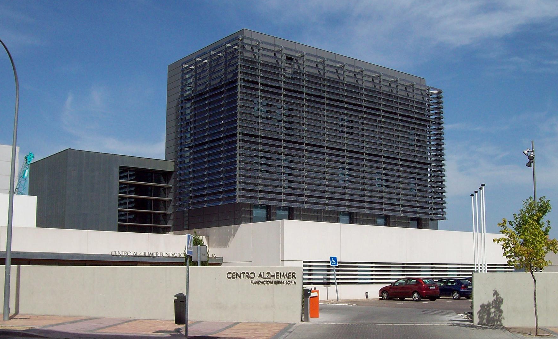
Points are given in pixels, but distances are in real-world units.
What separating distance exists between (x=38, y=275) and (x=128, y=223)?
22.6m

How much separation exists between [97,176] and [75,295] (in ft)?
72.6

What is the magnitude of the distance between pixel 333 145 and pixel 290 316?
27323 millimetres

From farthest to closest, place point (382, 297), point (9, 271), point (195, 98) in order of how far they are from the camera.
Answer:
point (195, 98) → point (382, 297) → point (9, 271)

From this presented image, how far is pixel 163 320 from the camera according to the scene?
74.6 feet

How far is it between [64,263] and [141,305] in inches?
707

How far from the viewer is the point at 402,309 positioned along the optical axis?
29805 mm

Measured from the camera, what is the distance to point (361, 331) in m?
19.1

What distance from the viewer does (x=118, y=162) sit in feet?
151

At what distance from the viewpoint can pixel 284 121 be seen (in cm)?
4529

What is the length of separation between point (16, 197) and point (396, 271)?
2891cm

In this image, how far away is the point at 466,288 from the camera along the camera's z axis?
1525 inches

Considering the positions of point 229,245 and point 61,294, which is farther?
point 229,245

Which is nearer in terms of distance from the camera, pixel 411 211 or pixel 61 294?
pixel 61 294

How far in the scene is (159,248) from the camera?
42215 mm

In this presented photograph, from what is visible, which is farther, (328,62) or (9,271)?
(328,62)

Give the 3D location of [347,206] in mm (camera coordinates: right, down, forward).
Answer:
(5697, 3034, 48268)

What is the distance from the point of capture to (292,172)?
4499cm

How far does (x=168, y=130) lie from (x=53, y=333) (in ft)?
115

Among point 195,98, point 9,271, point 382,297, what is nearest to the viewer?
point 9,271

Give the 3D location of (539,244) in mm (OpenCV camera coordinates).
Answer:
(8428, 2417, 18790)

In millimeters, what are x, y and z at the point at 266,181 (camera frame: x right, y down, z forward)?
(-900, 912, 43371)

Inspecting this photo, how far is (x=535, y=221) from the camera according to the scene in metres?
19.0
